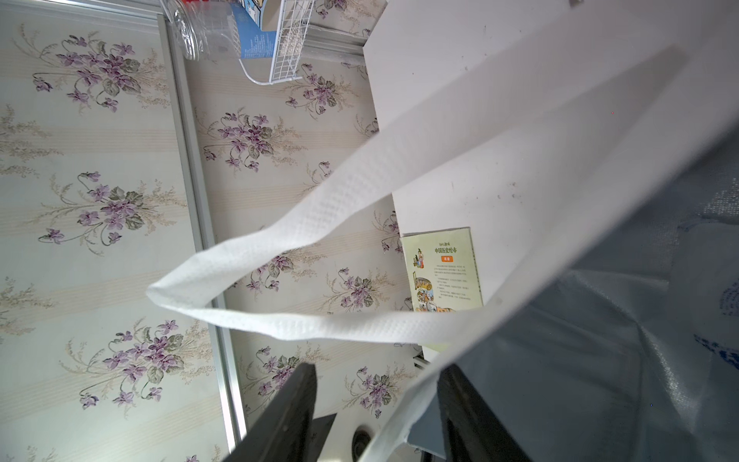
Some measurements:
(1) Work out how far the point at (128, 209) is from the camera's viewpoint. Measure in cm. Roughly is fine. Leave out the unit.
Solution: 43
(2) Work out how far the point at (119, 271) is from the camera's viewpoint. Measure in cm. Roughly is fine. Leave out the unit.
Solution: 41
(3) Work out how far the point at (369, 37) is from the camera's viewpoint. Measure in cm. Roughly is fine. Leave out the unit.
Solution: 59
(4) Work out how far the point at (148, 171) is from the camera's viewpoint. Measure in cm. Roughly is fine. Leave out the unit.
Solution: 45
(5) Work out how far the point at (120, 344) is from the camera's viewpoint. Measure in cm. Roughly is fine. Leave out the unit.
Solution: 40
(6) Work out how far the point at (370, 19) is from the camera's viewpoint. Measure in cm. Roughly is fine. Leave out the unit.
Solution: 59
(7) So how far is the point at (369, 37) from the point at (422, 231) (cm)? Roughly is fine. Leave out the unit.
Solution: 43
